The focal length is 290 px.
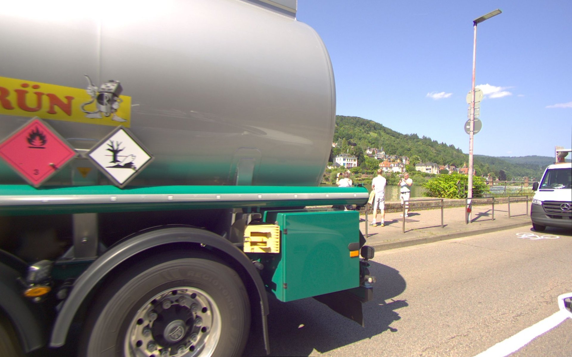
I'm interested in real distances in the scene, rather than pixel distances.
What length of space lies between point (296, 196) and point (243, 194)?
44cm

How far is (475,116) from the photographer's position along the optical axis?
34.5ft

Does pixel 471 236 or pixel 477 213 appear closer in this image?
pixel 471 236

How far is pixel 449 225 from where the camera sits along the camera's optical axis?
914 cm

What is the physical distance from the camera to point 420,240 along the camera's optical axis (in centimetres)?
761

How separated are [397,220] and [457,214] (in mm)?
4004

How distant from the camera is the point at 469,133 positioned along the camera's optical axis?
10536 mm

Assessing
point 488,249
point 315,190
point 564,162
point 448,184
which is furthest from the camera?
point 448,184

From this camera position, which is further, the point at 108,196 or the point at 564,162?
the point at 564,162

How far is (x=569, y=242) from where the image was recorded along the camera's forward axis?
24.3 ft

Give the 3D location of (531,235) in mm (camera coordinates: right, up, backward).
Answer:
(6950, -1512, -8361)

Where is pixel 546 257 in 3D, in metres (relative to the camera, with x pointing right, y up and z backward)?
(5.25, -1.51, -5.97)

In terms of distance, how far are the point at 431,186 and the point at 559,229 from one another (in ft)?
37.8

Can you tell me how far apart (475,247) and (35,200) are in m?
7.83

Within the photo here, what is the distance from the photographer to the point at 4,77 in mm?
1532

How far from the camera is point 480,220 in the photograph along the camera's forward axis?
1059 cm

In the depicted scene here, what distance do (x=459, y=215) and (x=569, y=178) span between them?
3664mm

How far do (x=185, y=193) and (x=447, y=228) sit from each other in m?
8.77

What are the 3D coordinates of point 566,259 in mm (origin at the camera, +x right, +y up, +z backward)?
(5475, -1488, -5763)

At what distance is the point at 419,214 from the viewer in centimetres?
1167

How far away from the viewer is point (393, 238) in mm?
7186

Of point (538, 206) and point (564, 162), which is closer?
point (538, 206)

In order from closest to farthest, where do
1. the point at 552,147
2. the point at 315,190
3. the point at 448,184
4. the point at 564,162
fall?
the point at 315,190 → the point at 564,162 → the point at 552,147 → the point at 448,184
